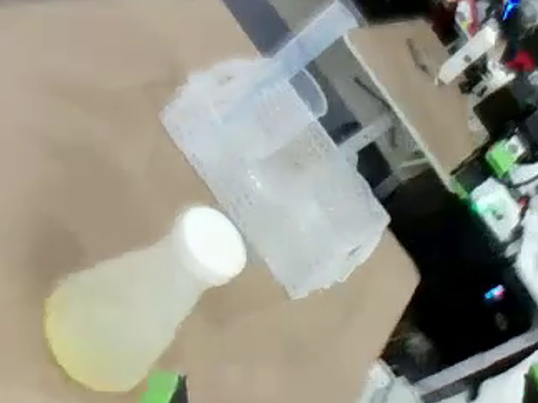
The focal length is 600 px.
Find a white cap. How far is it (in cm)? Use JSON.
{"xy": [212, 247], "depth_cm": 38.1}
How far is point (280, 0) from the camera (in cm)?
366.3
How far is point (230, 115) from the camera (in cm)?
67.9
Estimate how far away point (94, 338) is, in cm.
40.9
